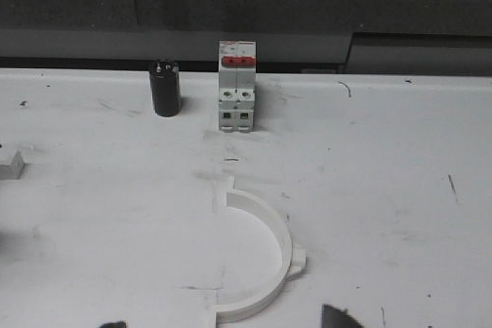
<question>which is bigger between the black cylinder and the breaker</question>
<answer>the breaker</answer>
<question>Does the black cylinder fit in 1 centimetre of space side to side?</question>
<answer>no</answer>
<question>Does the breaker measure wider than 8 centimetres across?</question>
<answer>no</answer>
